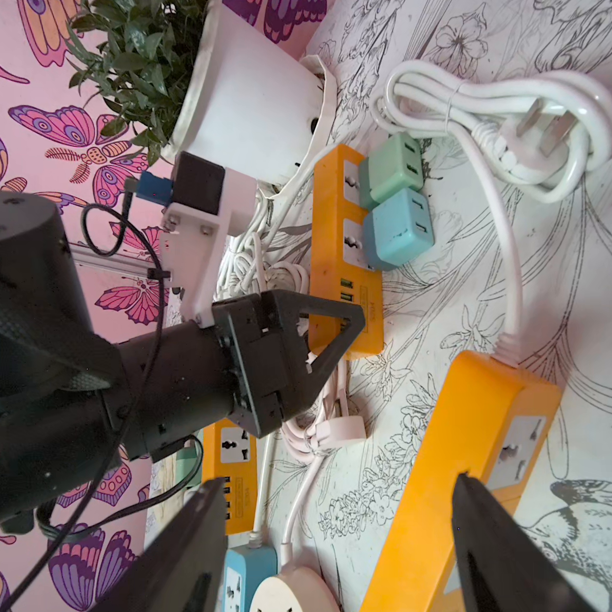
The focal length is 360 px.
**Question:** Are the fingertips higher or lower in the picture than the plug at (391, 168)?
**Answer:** Lower

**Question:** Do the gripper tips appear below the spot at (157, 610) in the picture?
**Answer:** No

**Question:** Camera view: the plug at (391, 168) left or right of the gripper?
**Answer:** Right

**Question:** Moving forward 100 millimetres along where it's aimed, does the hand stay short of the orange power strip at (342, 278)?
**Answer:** Yes

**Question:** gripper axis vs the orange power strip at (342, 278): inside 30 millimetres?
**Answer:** Yes

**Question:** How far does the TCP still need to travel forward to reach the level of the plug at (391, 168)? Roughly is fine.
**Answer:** 21 centimetres

